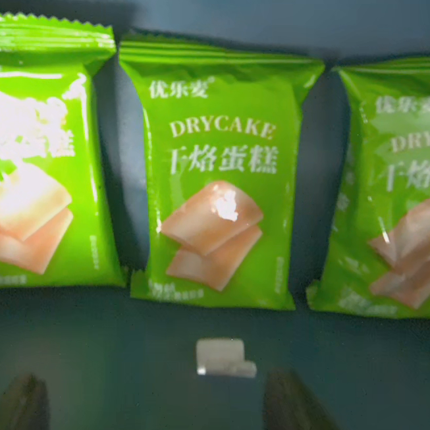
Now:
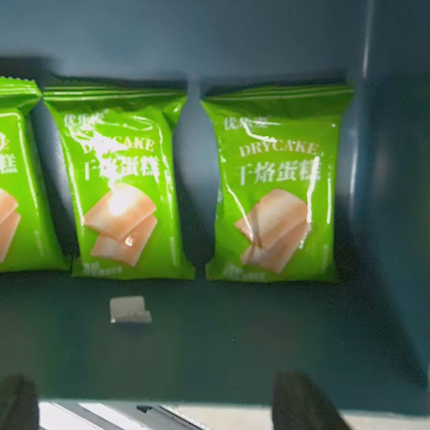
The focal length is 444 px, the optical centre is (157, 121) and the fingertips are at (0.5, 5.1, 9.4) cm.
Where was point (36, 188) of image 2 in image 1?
[98, 178]
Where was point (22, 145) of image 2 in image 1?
[85, 118]
